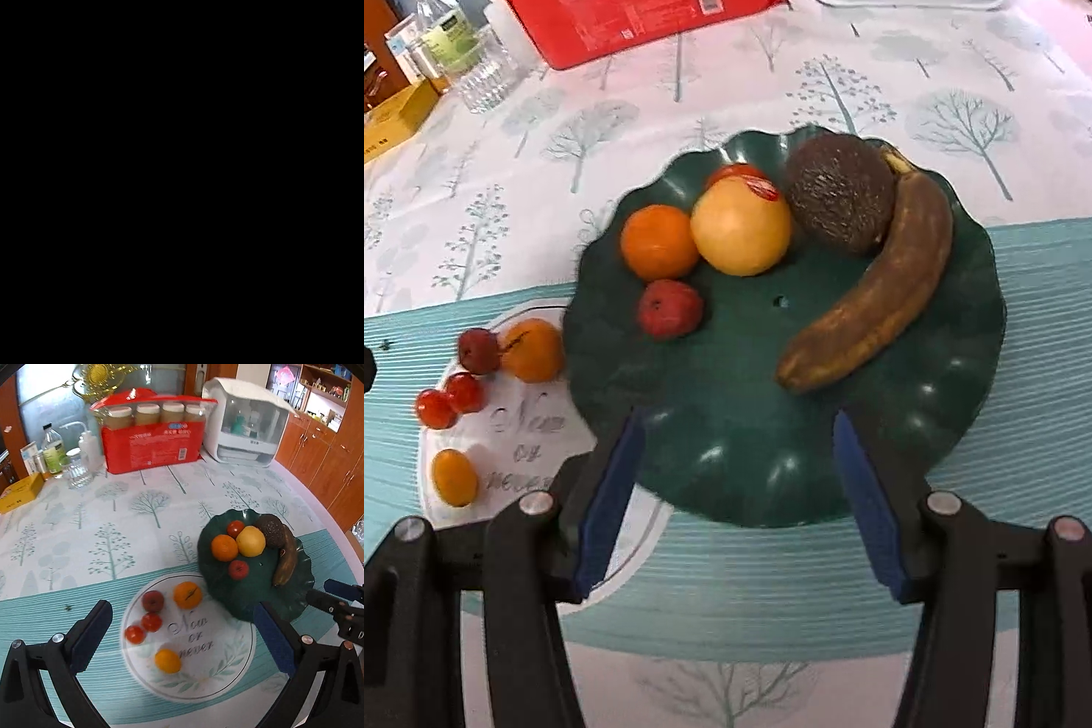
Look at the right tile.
In reality, the yellow apple located at (741, 227) is 5.6 centimeters wide.
As far as I can tell, the yellow apple located at (741, 227) is 22.5 centimeters from the camera.
